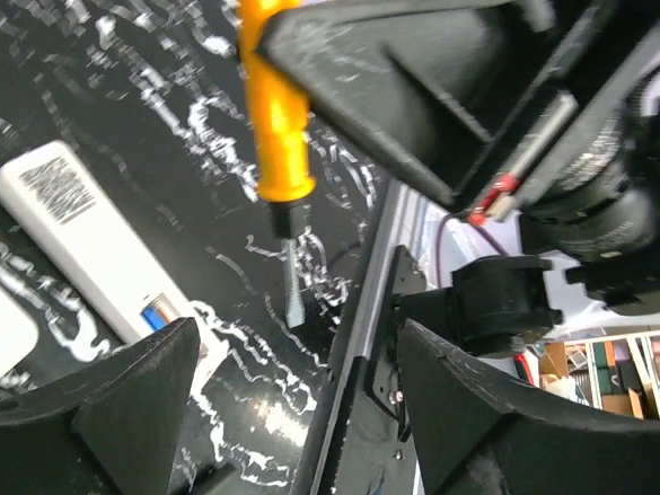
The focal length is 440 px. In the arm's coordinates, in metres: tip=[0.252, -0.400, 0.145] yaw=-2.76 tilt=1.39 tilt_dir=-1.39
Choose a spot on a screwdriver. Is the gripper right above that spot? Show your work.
Screwdriver: pixel (278, 106)
Spot straight below the gripper: (105, 379)
Offset right in the image ≈ -0.041 m, after correcting for the viewing angle (in raw pixels, the point is right of the landing spot)
Offset up in the image ≈ 0.051 m
Image right, in the arm's axes = (cos(yaw), sin(yaw)) = (cos(-2.76), sin(-2.76)) = (-0.928, -0.372)
Image up, in the arm's axes = (-sin(yaw), cos(yaw)) = (0.372, -0.928)
Move = offset right × image right + offset up × image up = -0.041 × (-0.928, -0.372) + 0.051 × (0.372, -0.928) = (0.057, -0.032) m
Target = tip + move = (0.252, -0.400) + (0.057, -0.032) = (0.309, -0.432) m
Length of the move = √(0.057² + (-0.032)²) = 0.065 m
Lined up (within 0.02 m)? 0.065 ≥ 0.02, so no
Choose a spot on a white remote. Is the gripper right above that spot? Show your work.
White remote: pixel (44, 186)
Spot straight below the gripper: (105, 379)
Offset right in the image ≈ -0.059 m
Offset up in the image ≈ 0.079 m
Image right, in the arm's axes = (cos(yaw), sin(yaw)) = (cos(-2.76), sin(-2.76)) = (-0.928, -0.372)
Image up, in the arm's axes = (-sin(yaw), cos(yaw)) = (0.372, -0.928)
Move = offset right × image right + offset up × image up = -0.059 × (-0.928, -0.372) + 0.079 × (0.372, -0.928) = (0.084, -0.051) m
Target = tip + move = (0.252, -0.400) + (0.084, -0.051) = (0.336, -0.451) m
Length of the move = √(0.084² + (-0.051)²) = 0.098 m
Lined up (within 0.02 m)? 0.098 ≥ 0.02, so no
